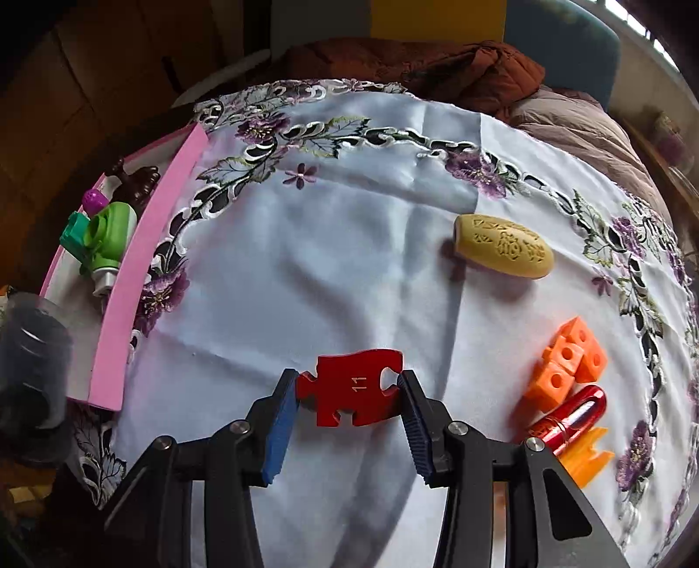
**Where in the image can you see the white floral cloth? If it isn't there, say "n/a".**
x=306, y=262

**Depth-wise, point x=510, y=281 or the orange cube block located at x=566, y=358: which comes first? If it isn't there, say "n/a".**
orange cube block located at x=566, y=358

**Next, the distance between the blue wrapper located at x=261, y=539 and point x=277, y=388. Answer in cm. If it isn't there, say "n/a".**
n/a

**Work out how far point x=427, y=234 is from the camera's viewpoint. Answer in cm.**
16.8

